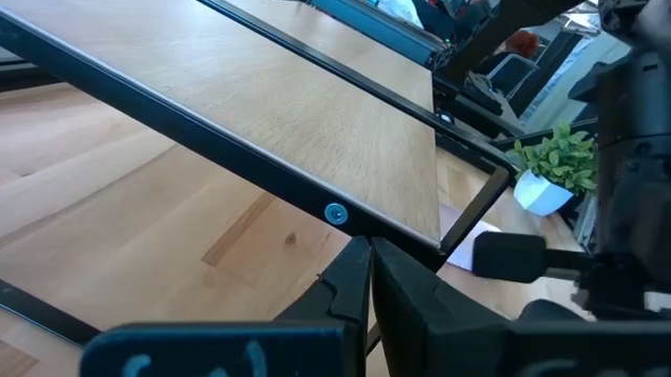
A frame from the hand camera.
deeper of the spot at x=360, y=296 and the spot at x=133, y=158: spot at x=133, y=158
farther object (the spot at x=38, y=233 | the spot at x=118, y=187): spot at x=118, y=187
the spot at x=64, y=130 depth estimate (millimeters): 302
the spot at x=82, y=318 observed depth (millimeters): 190
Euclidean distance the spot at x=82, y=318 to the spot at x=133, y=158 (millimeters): 158
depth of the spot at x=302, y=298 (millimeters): 65
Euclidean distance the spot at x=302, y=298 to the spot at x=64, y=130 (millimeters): 339
